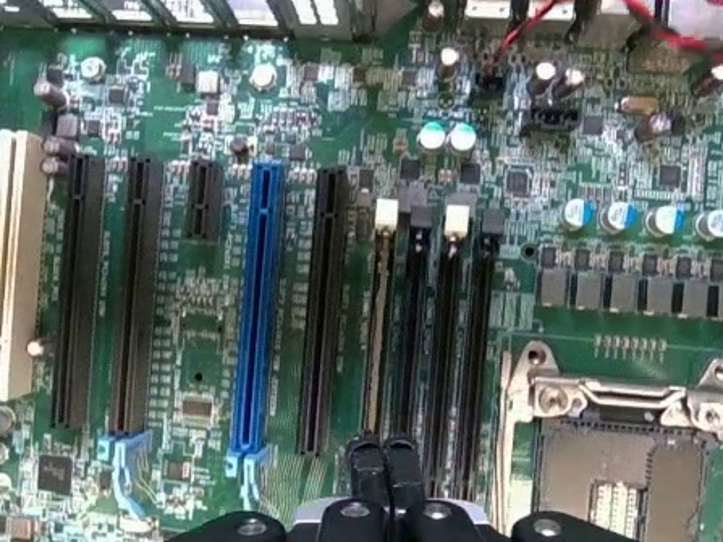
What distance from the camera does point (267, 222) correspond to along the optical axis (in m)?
0.196

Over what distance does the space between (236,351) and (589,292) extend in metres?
0.111

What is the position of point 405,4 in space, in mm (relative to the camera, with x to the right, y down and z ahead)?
(14, -86, 206)

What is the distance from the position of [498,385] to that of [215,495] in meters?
0.098

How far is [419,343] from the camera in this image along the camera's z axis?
200mm

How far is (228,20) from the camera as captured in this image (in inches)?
7.78

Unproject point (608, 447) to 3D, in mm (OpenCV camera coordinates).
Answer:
(76, 54, 197)

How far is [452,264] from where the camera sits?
0.650 ft

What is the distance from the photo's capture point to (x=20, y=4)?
192 mm

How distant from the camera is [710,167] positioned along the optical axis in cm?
19.9

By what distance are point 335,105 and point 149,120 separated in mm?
62

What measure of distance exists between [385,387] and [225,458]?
0.054 meters

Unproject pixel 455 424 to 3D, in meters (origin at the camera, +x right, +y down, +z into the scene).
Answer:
(0.029, 0.048, 0.199)

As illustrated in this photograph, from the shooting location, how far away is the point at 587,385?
7.74 inches

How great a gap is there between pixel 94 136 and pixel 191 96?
35mm

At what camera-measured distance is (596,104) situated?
20.1 centimetres

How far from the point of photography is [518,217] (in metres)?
0.202

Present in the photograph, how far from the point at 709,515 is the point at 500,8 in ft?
0.540
